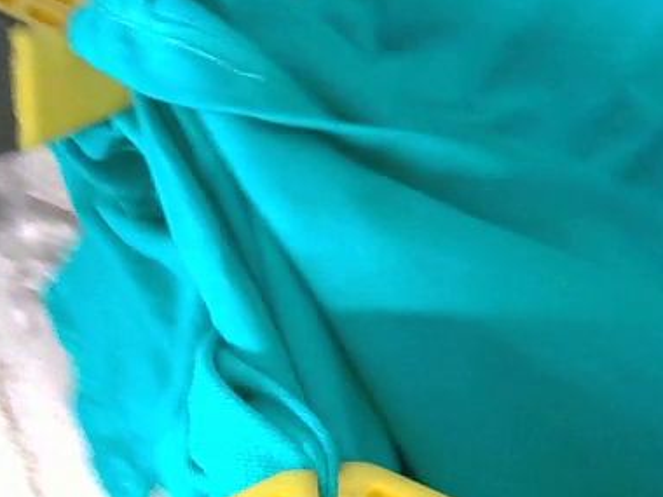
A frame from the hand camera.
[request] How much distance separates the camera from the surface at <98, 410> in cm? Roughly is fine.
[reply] 33 cm
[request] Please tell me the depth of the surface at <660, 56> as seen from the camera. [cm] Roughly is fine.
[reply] 20 cm
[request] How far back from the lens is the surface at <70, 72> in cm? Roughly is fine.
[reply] 18 cm
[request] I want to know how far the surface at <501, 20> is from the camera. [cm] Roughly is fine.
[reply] 24 cm
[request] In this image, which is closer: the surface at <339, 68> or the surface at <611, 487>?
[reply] the surface at <611, 487>
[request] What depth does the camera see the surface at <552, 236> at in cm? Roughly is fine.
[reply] 19 cm
